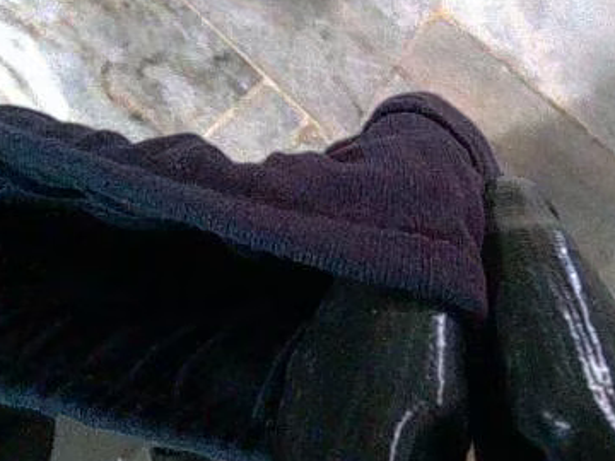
* **sensor-to-surface at (491,96) distance:** 70 cm.
* **the surface at (441,19) depth:** 70 cm.
* **the surface at (267,21) depth:** 74 cm.
* **the surface at (441,19) to the surface at (480,292) dist:** 69 cm.
* **range to the surface at (122,333):** 11 cm.
